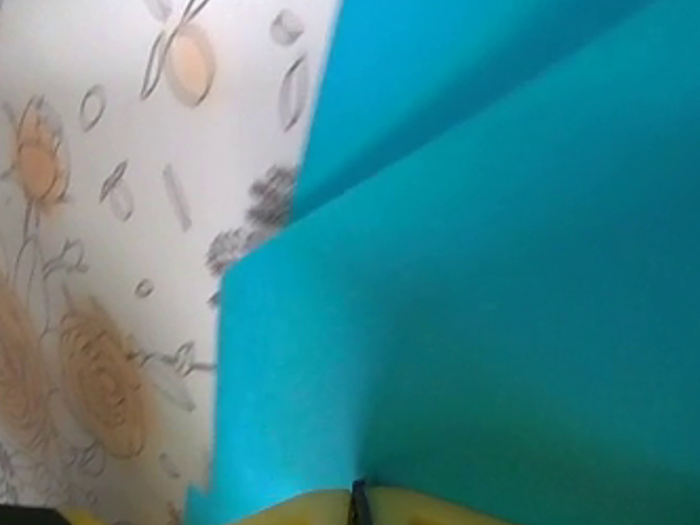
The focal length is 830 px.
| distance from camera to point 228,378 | 4 inches |
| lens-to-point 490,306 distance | 3 inches |
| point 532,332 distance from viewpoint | 3 inches |
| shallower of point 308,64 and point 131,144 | Point 308,64 |
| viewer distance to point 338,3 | 3 inches |
